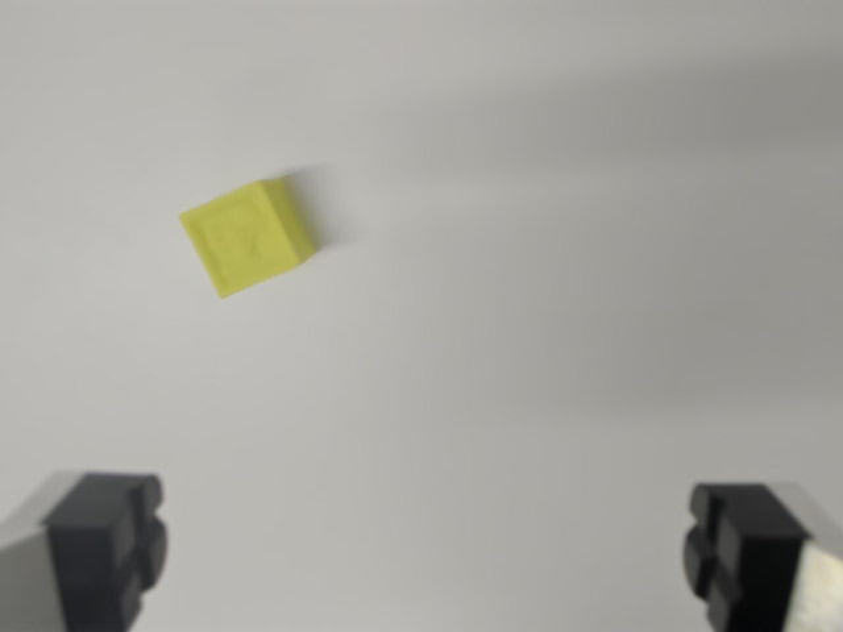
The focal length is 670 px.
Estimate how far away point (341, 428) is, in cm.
47.4
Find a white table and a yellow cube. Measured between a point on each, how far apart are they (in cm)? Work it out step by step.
White table: at (553, 342), depth ≈ 45.4 cm
Yellow cube: at (246, 236), depth ≈ 39.5 cm
Difference in the image plane ≈ 20.3 cm
Depth difference = 45.4 - 39.5 = 5.9 cm
Total distance = √(difference in the image plane² + depth difference²) = √(20.3² + 5.9²) = 21.1 cm
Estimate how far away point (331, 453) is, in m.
0.479
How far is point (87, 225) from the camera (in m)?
0.447
